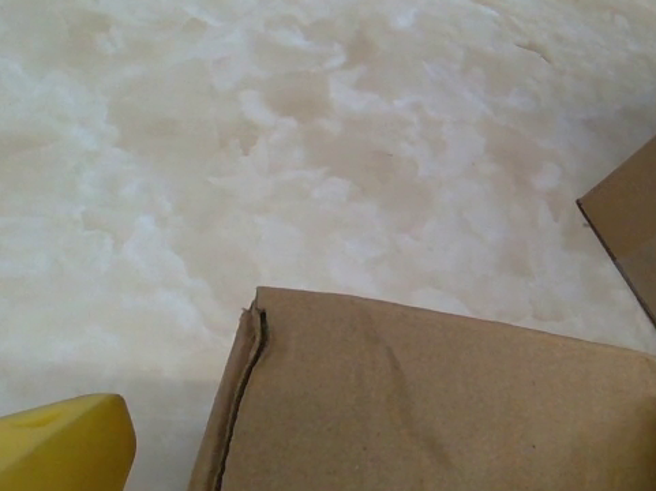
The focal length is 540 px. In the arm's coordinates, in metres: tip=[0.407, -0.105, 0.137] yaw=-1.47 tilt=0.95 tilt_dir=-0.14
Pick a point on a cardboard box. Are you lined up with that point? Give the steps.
Cardboard box: pixel (374, 426)
Going straight down, the gripper lands at: (399, 425)
Error right in the image ≈ -0.006 m
Error up in the image ≈ 0.000 m
Image right, in the arm's axes = (cos(yaw), sin(yaw)) = (cos(-1.47), sin(-1.47)) = (0.101, -0.995)
Image up, in the arm's axes = (-sin(yaw), cos(yaw)) = (0.995, 0.101)
Move = error right · image right + error up · image up = -0.006 · (0.101, -0.995) + 0.000 · (0.995, 0.101) = (-0.001, 0.006) m
Goal = tip + move = (0.407, -0.105) + (-0.001, 0.006) = (0.406, -0.099) m
Length of the move = √((-0.001)² + 0.006²) = 0.006 m
Lined up (within 0.02 m)? 0.006 < 0.02, so yes
